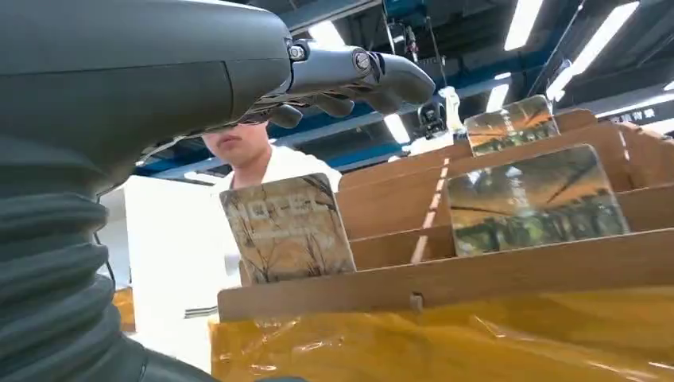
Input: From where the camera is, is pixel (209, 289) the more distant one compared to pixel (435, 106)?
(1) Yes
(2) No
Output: (2) No
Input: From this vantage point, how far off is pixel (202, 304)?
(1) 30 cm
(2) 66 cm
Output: (2) 66 cm
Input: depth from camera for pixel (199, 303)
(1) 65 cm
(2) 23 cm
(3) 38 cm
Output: (1) 65 cm
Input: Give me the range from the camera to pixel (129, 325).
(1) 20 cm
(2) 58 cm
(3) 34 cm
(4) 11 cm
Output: (2) 58 cm
